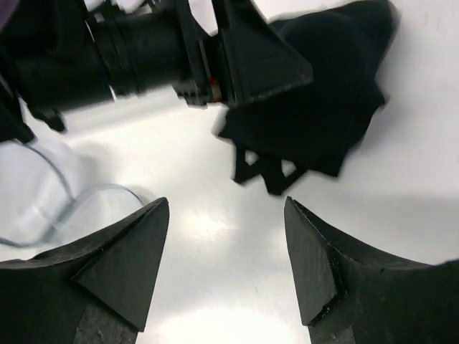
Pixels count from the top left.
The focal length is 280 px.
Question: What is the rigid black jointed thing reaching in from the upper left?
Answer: Part of a robot arm

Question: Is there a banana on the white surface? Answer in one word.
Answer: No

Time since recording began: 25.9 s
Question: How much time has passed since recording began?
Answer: 25.9 s

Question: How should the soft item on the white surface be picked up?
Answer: Gently pinch a raised fold

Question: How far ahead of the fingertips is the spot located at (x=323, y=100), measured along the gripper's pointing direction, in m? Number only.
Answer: 0.164

